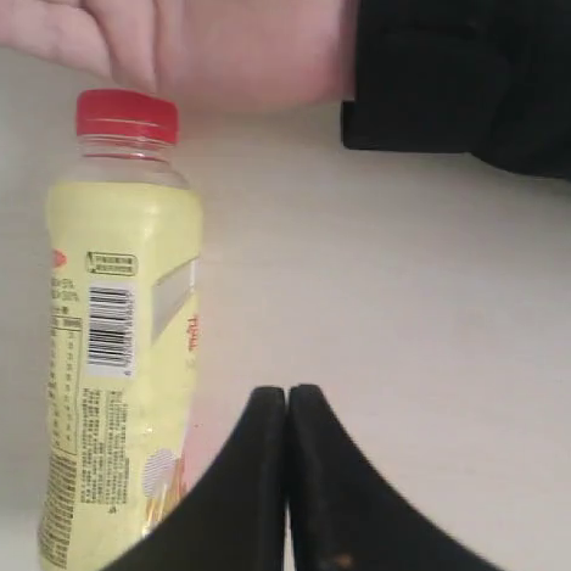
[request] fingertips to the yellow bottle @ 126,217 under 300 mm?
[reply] yes
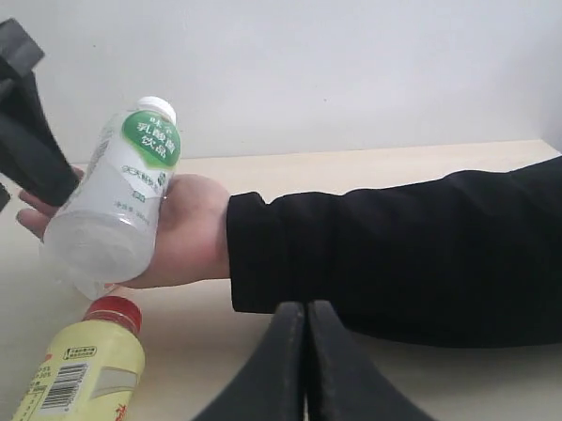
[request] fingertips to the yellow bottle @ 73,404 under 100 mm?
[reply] no
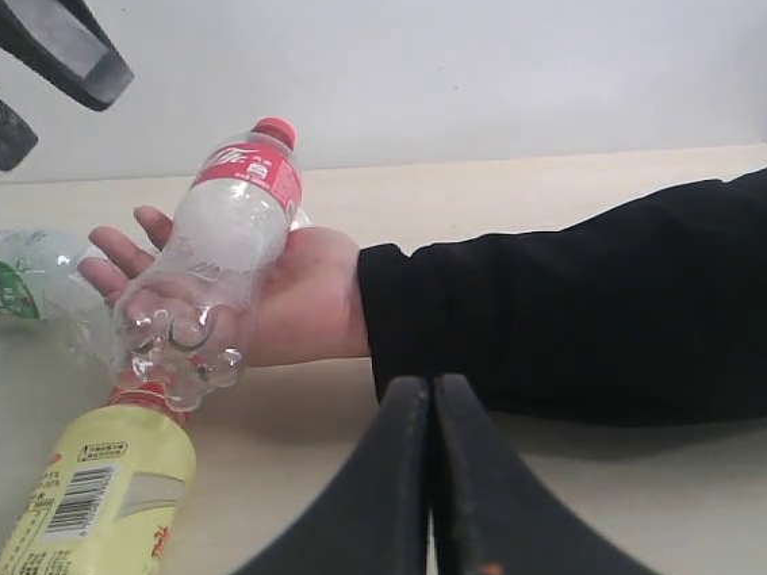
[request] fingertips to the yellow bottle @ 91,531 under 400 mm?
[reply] yes
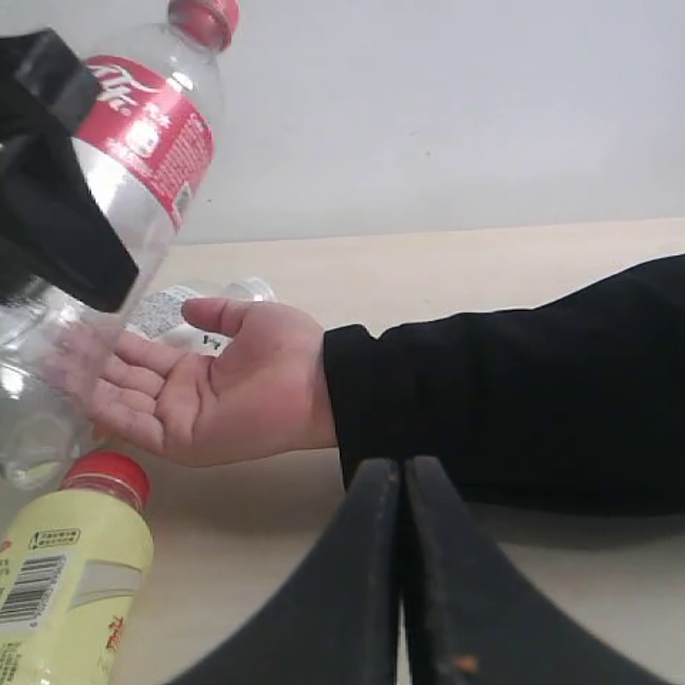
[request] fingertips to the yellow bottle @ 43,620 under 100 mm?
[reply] no
